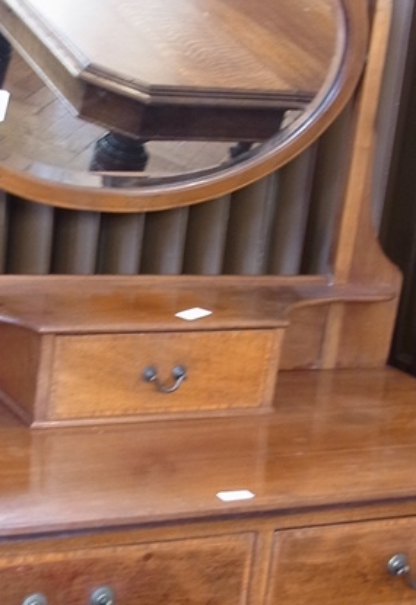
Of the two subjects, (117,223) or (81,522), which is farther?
(117,223)

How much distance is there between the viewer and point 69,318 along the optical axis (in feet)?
5.98

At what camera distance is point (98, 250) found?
2.12 m

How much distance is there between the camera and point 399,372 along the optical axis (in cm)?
224

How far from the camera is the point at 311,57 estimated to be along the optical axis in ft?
6.76

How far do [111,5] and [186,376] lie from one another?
506mm

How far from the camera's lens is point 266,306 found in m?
2.05

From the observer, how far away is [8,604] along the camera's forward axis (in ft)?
4.94

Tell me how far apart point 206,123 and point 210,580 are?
0.70 meters

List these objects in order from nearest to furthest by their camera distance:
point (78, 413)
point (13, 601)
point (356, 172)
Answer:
point (13, 601) → point (78, 413) → point (356, 172)

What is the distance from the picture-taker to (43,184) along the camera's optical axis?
1.94 metres

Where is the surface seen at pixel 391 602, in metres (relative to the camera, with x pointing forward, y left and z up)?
(1.77, -0.24, -0.39)

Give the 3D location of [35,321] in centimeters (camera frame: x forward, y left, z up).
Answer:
(179, 22, -2)

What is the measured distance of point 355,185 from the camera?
2172 mm

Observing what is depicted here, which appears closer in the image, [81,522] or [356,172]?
[81,522]

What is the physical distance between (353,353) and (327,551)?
23.1 inches

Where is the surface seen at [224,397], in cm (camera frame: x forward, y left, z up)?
(192, -2, -13)

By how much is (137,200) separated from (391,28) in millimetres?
508

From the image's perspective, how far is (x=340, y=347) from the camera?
2220 mm

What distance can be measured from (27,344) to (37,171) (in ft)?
0.87

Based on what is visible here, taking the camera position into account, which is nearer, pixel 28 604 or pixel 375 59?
pixel 28 604

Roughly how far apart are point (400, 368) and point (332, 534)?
2.98 ft

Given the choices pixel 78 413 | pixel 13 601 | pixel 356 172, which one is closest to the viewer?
pixel 13 601
